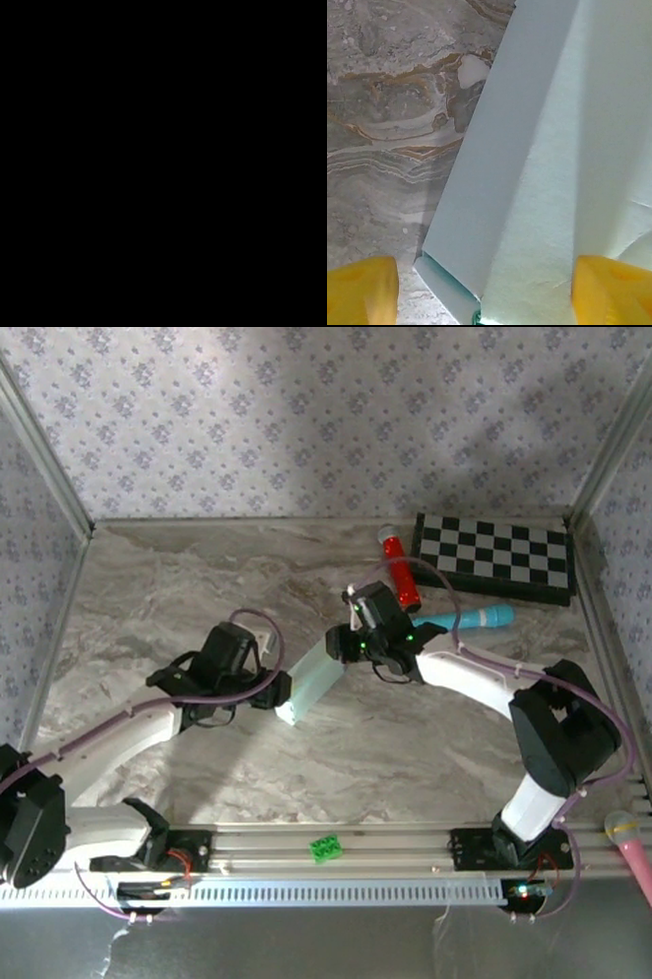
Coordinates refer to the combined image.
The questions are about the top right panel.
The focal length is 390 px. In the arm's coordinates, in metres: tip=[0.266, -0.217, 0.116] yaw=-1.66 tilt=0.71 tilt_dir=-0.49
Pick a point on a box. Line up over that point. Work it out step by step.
Box: pixel (584, 143)
Where the gripper would land: (486, 278)
Gap right in the image ≈ 0.025 m
Gap up in the image ≈ 0.033 m
Image right, in the arm's axes = (cos(yaw), sin(yaw)) = (cos(-1.66), sin(-1.66)) = (-0.089, -0.996)
Image up, in the arm's axes = (-sin(yaw), cos(yaw)) = (0.996, -0.089)
Move = gap right · image right + gap up · image up = 0.025 · (-0.089, -0.996) + 0.033 · (0.996, -0.089) = (0.031, -0.028) m
New position = tip + move = (0.266, -0.217) + (0.031, -0.028) = (0.297, -0.245) m
Length of the move = √(0.031² + (-0.028)²) = 0.042 m
Lined up before the move (within 0.02 m)? 0.042 ≥ 0.02, so no
